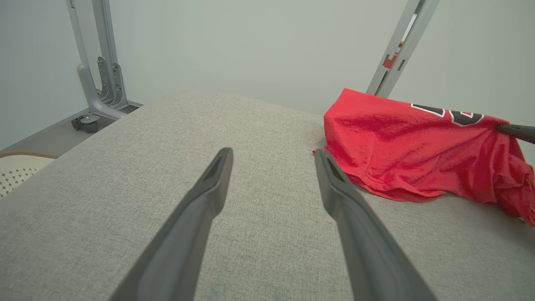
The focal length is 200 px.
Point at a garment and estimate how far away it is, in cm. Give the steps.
Position in the image: (416, 151)
Edges: (423, 201), (441, 108)
Size in the image = sqrt((441 - 423)^2 + (201 - 108)^2) = 95 px
Real size ≈ 13.2 cm
Distance from the camera = focal length * real size / size in the image = 200 * 13.2 / 95 = 27.8 cm
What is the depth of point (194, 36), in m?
0.70
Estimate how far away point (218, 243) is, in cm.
18.6
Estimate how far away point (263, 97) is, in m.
0.77
